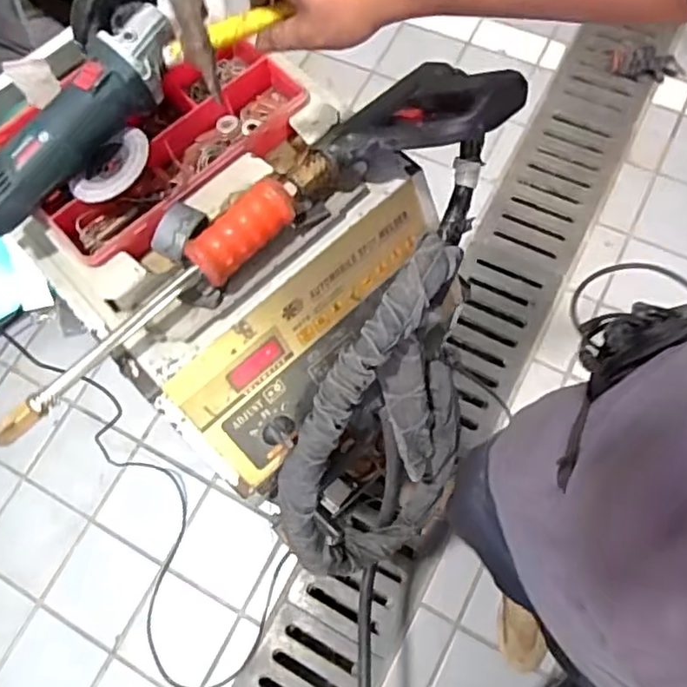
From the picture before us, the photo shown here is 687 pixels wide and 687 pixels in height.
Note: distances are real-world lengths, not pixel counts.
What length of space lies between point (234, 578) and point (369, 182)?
102.0 cm

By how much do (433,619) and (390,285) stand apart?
0.906 m

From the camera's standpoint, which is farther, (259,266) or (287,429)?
(287,429)

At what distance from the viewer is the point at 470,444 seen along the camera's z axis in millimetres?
1476

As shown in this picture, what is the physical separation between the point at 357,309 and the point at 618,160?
1355 mm

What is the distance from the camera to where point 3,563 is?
54.13 inches

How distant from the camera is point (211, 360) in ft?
2.031

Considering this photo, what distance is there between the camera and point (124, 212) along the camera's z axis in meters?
0.641

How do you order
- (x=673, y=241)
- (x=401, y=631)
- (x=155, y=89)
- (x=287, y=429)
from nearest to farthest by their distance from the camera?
(x=155, y=89), (x=287, y=429), (x=401, y=631), (x=673, y=241)

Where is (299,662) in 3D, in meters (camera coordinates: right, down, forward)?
(-0.096, 0.683, 1.316)

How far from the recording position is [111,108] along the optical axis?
0.576 metres

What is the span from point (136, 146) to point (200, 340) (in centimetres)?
20.6

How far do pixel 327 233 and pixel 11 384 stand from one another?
1.189m

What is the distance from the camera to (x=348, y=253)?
2.204 ft

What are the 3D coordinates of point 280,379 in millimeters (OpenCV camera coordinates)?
(-72, 40, 691)

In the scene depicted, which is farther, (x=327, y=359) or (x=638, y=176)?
(x=638, y=176)

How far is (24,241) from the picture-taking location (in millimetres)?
657

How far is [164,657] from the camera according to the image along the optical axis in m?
1.328

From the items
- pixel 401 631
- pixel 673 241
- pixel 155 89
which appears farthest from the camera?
pixel 673 241

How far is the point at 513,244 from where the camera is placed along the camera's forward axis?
164.2cm

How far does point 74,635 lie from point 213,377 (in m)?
1.056

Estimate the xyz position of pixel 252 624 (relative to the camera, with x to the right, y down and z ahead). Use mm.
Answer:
(-201, 612, 1335)

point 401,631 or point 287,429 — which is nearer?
point 287,429
